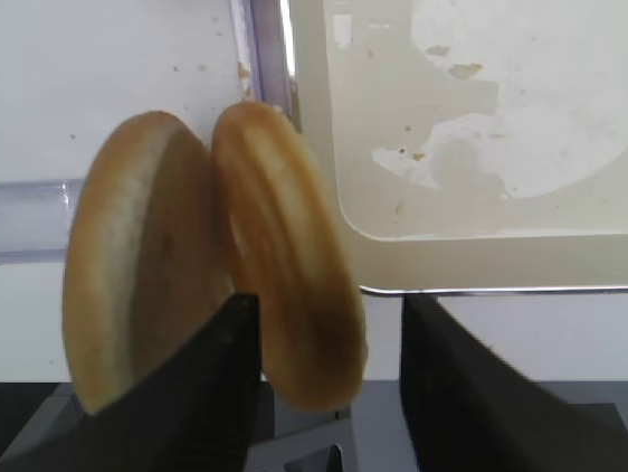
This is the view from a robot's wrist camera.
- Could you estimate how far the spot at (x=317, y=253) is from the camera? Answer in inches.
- 5.0 inches.
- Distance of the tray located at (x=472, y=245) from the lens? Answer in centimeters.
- 21.0 centimeters.
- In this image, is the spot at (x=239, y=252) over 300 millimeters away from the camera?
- No.
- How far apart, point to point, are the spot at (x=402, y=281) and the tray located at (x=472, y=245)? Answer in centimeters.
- 3.3 centimeters.
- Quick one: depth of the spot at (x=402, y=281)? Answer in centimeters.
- 20.1 centimeters.
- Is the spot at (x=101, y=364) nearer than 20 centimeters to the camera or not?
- Yes.
